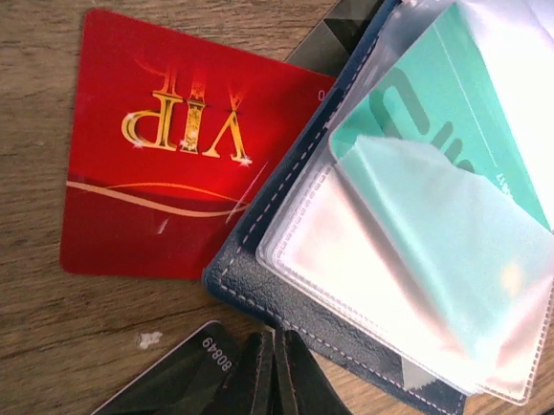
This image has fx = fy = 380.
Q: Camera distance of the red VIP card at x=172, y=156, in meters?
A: 0.083 meters
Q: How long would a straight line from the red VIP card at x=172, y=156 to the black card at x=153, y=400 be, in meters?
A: 0.059 meters
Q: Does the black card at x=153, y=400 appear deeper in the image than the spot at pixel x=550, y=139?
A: no
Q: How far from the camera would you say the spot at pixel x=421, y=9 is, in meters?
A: 0.097 meters
